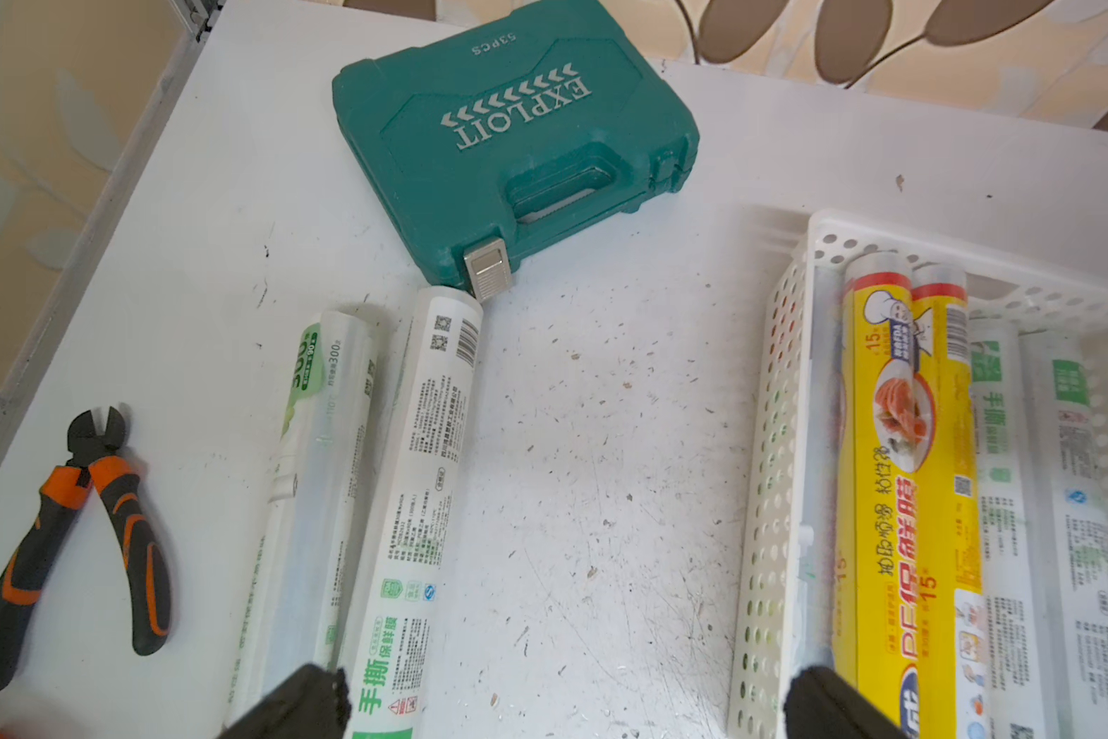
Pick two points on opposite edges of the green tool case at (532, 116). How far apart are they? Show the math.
Real span ≈ 24.3 cm
Endpoints: (381, 202), (642, 55)
Span in the image = √((642 − 381)² + (202 − 55)²) = 300 px
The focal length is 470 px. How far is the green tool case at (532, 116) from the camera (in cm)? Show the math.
Depth = focal length × real span ÷ span in the image = 470 × 24.3 ÷ 300 = 38.1 cm
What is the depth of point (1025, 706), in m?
0.27
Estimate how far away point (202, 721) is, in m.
0.28
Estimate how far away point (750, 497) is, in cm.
33.6
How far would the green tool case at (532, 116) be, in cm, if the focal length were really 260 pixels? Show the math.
Depth = focal length × real span ÷ span in the image = 260 × 24.3 ÷ 300 = 21.1 cm
